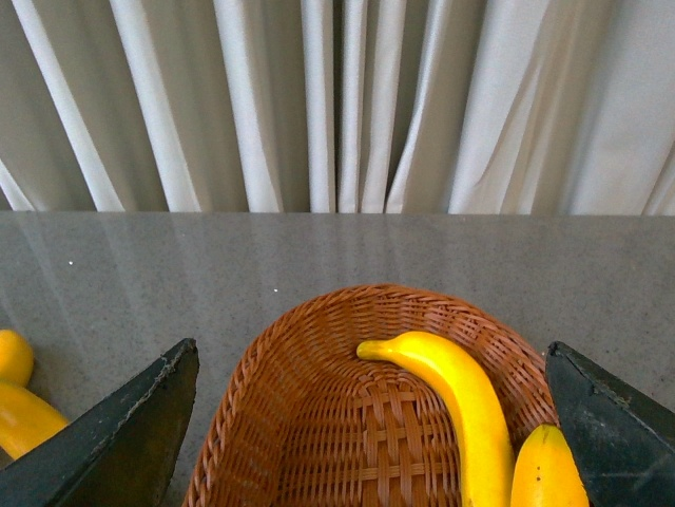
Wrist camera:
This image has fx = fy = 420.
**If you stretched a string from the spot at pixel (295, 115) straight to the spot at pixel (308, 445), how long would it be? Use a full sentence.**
The actual distance between the spot at pixel (295, 115) and the spot at pixel (308, 445) is close to 47.5cm.

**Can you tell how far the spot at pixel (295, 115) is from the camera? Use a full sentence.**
The photo places the spot at pixel (295, 115) at a depth of 63.2cm.

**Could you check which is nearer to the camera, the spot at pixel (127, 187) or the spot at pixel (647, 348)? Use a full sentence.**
From the camera's viewpoint, the closer of the spot at pixel (127, 187) and the spot at pixel (647, 348) is the spot at pixel (647, 348).

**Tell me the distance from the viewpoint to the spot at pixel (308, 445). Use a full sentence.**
Along the camera's viewing axis, the spot at pixel (308, 445) is 32.5cm out.

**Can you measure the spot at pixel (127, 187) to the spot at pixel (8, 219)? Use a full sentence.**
In the real scene, the spot at pixel (127, 187) and the spot at pixel (8, 219) are separated by 19.4cm, point to point.

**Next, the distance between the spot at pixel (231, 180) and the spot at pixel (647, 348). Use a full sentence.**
A straight line from the spot at pixel (231, 180) to the spot at pixel (647, 348) would be 61.2cm long.

